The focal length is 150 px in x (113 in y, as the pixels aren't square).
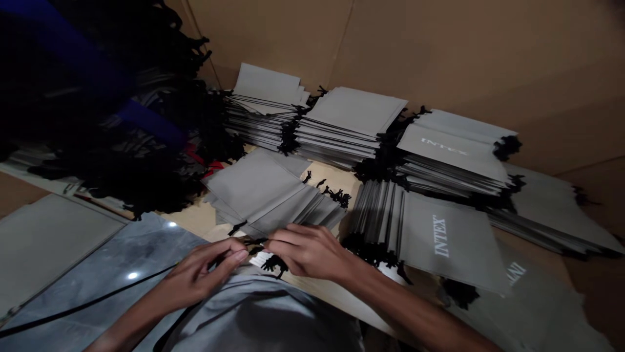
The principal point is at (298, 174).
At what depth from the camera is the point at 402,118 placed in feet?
1.342

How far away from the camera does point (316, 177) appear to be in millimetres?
402

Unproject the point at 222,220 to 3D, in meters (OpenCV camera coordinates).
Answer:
(-0.153, 0.124, 0.310)

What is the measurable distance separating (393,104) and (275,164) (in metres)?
0.333

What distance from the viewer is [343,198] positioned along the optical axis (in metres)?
0.346

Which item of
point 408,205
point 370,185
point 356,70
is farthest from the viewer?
point 356,70

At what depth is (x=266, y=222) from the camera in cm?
30.5

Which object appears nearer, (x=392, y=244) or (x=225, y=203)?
(x=392, y=244)

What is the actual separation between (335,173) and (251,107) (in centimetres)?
30.0

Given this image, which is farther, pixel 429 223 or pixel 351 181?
pixel 351 181

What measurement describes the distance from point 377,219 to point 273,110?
39.1cm

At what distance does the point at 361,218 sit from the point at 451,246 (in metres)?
0.165

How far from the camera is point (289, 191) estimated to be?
1.148 feet

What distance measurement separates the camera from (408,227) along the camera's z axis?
283mm

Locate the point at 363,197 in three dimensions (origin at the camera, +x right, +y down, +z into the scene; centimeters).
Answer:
(14.7, 7.0, 34.9)

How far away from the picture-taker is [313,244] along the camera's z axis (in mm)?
216

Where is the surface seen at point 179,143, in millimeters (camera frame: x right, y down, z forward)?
(-202, -71, 261)

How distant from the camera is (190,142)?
0.289 metres

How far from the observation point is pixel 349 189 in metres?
0.390

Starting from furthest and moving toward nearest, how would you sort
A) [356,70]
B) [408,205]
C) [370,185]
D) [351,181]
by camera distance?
[356,70], [351,181], [370,185], [408,205]

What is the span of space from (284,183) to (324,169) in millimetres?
128

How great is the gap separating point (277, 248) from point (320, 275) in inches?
3.16

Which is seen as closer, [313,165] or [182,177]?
[182,177]
